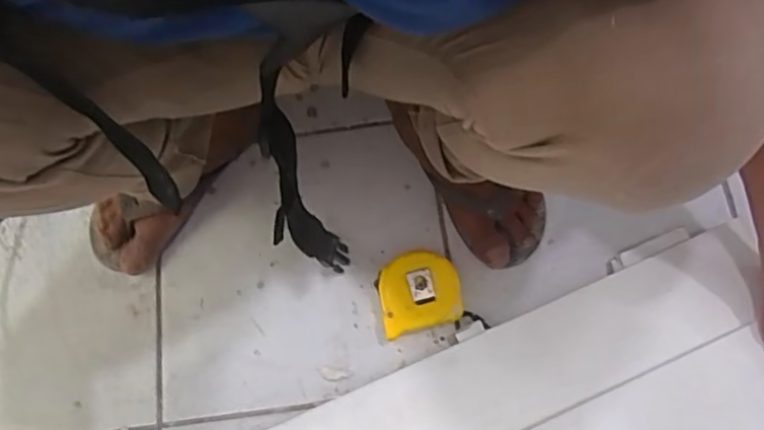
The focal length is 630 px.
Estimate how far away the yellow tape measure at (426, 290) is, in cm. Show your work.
Edge pixels: (379, 302), (459, 280)
True span: about 8.1 cm
Span in pixels = sqrt((459 - 379)^2 + (302 - 280)^2) = 83 px
Depth = focal length * true span / span in pixels = 630 * 8.1 / 83 = 61.5 cm
